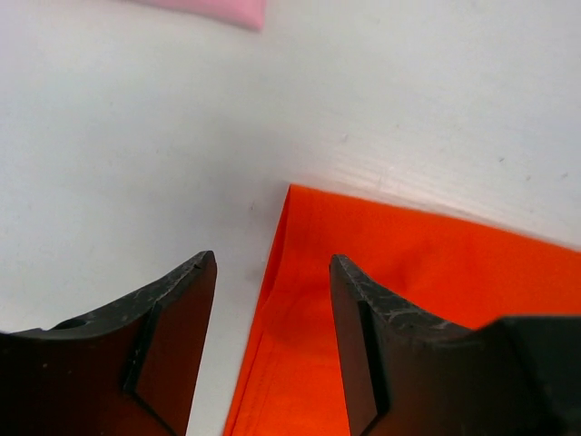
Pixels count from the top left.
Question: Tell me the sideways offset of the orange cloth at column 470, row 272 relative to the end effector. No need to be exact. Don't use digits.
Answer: Twelve centimetres to the right

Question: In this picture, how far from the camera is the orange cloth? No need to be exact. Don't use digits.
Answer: Twenty-one centimetres

